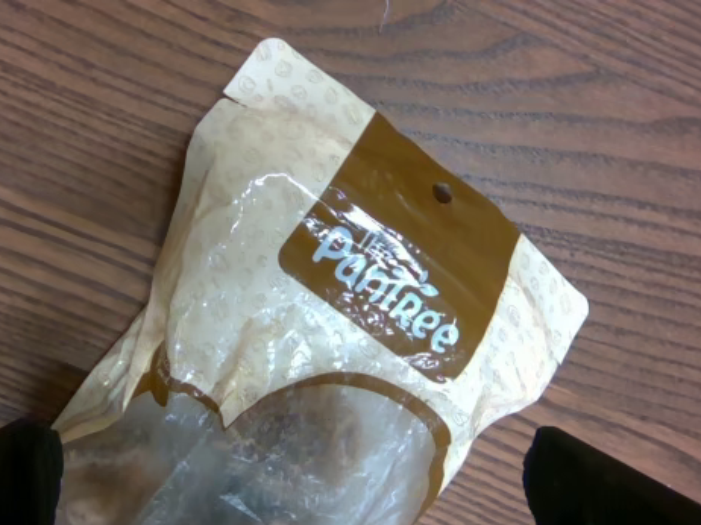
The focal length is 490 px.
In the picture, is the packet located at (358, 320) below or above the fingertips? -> above
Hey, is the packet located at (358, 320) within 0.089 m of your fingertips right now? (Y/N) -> Y
